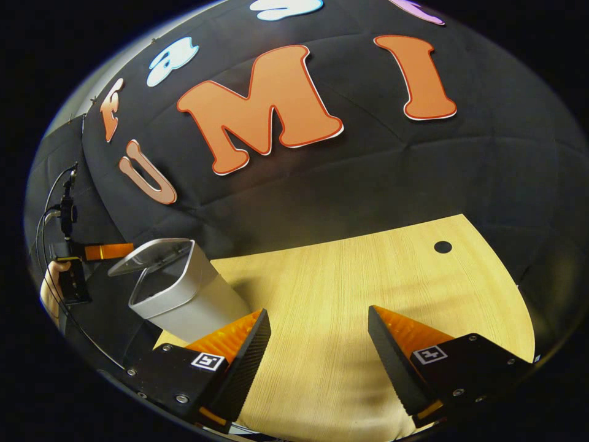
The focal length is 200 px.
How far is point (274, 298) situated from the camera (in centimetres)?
47.5

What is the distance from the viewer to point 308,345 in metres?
0.320

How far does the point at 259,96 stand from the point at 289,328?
0.573 metres

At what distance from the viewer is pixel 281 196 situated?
49.7 centimetres

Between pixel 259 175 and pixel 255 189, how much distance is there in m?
0.046

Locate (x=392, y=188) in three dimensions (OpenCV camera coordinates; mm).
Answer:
(245, -94, 445)

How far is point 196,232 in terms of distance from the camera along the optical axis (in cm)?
62.1

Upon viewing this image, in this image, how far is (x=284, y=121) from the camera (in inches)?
14.66

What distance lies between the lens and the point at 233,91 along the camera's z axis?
0.331 meters

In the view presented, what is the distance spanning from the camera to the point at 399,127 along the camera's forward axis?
0.348 metres

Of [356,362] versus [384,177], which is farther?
[384,177]

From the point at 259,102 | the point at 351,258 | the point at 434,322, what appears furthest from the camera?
the point at 351,258

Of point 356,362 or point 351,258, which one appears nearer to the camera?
point 356,362

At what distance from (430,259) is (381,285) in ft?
0.484

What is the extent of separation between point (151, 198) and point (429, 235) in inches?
34.78

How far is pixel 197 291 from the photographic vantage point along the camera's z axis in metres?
0.302

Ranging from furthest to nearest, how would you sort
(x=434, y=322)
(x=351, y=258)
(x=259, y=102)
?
1. (x=351, y=258)
2. (x=259, y=102)
3. (x=434, y=322)

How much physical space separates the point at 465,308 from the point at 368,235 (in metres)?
0.365

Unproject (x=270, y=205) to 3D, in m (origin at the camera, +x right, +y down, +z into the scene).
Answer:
(-0.064, -0.047, 0.518)

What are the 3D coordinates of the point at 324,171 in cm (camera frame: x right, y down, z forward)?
(6.9, -13.1, 44.1)

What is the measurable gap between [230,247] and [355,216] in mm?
423

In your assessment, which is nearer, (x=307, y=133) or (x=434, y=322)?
(x=434, y=322)

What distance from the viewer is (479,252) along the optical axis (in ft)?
1.053
